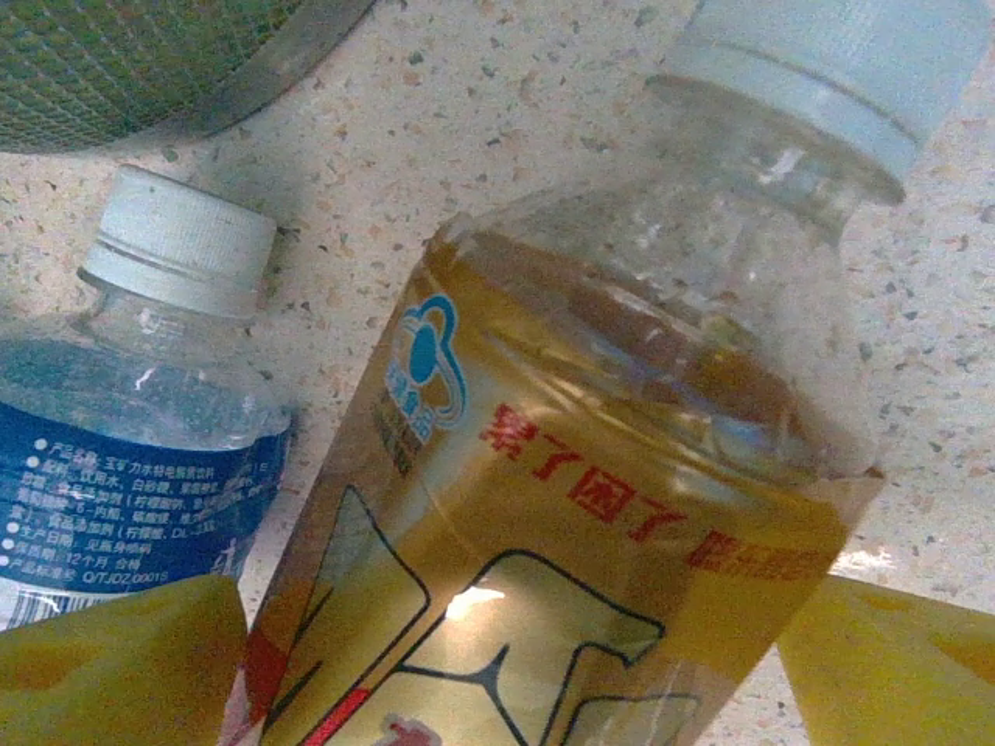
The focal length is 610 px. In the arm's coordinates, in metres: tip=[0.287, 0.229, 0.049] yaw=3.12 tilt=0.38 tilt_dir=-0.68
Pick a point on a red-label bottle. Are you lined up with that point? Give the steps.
Red-label bottle: pixel (544, 513)
Spot straight below the gripper: (508, 605)
Offset right in the picture ≈ 0.012 m
Offset up in the picture ≈ 0.028 m
Picture right, in the arm's axes = (cos(yaw), sin(yaw)) = (cos(3.12), sin(3.12)) = (-1.000, 0.022)
Picture up, in the arm's axes = (-sin(yaw), cos(yaw)) = (-0.022, -1.000)
Move = offset right × picture right + offset up × picture up = 0.012 × (-1.000, 0.022) + 0.028 × (-0.022, -1.000) = (-0.013, -0.028) m
Target = tip + move = (0.287, 0.229) + (-0.013, -0.028) = (0.274, 0.201) m
Length of the move = √((-0.013)² + (-0.028)²) = 0.031 m
Lined up (within 0.02 m)? 0.031 ≥ 0.02, so no
